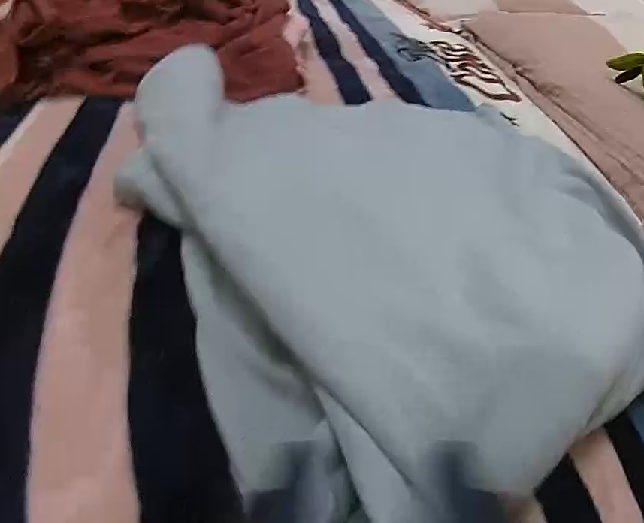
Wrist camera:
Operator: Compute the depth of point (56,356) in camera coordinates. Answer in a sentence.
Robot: The range from the camera to point (56,356) is 14.6 cm.
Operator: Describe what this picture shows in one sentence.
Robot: A pale grey-blue piece of fabric lies loosely folded on a striped cloth, with a crumpled reddish-brown cloth behind it and a dusky pink fabric at the upper right.
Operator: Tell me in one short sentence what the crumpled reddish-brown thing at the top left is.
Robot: It is a bunched-up piece of cloth.
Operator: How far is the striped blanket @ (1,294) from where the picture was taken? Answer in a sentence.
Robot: The striped blanket @ (1,294) appears at a camera distance of 15.9 cm.
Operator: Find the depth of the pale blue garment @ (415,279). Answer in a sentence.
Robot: Measured from the camera, the pale blue garment @ (415,279) is 15.4 cm away.
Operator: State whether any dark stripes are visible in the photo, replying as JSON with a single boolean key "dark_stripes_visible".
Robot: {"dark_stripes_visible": true}
